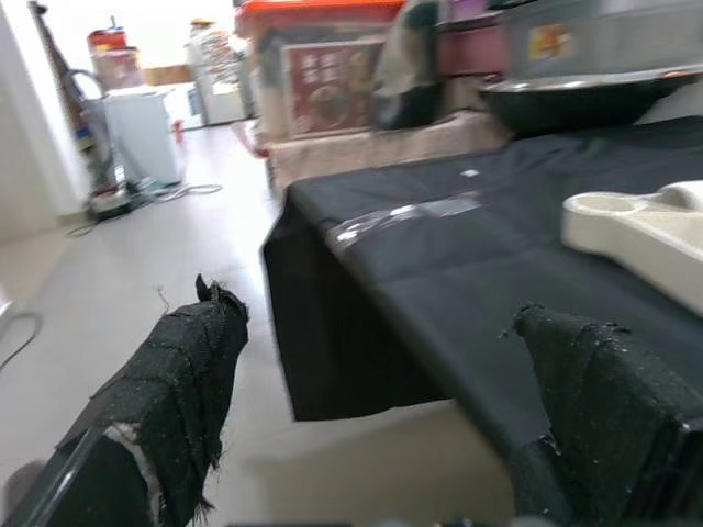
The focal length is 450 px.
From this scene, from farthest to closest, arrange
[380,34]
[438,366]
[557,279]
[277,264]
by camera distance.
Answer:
[380,34] > [277,264] > [557,279] > [438,366]

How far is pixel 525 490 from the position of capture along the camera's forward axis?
0.089 m

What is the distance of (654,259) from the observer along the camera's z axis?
0.318 metres

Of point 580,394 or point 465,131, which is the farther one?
point 465,131

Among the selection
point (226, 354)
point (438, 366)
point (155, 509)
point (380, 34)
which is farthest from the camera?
point (380, 34)

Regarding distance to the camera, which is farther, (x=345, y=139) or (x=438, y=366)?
(x=345, y=139)

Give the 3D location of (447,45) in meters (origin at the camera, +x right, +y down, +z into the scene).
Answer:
(0.213, -0.516, 1.053)

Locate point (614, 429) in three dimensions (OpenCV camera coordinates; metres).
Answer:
(0.041, 0.026, 0.072)

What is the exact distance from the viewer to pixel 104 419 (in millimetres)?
60

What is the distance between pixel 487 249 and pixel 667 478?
334mm

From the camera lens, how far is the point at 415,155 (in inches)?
40.90

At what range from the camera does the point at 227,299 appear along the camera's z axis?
9.9cm

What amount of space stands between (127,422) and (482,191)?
0.522 metres

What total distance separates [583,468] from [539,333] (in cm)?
2.7

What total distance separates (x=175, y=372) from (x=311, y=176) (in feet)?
3.074

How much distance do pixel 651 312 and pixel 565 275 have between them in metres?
0.064

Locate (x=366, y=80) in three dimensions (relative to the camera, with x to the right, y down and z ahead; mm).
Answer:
(20, -398, 970)

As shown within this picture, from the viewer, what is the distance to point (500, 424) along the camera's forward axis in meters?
0.213

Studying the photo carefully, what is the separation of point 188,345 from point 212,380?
1.1cm

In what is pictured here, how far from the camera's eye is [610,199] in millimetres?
386

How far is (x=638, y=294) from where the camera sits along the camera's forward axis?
30.7cm

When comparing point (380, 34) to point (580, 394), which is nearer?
point (580, 394)

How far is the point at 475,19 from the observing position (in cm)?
98.8
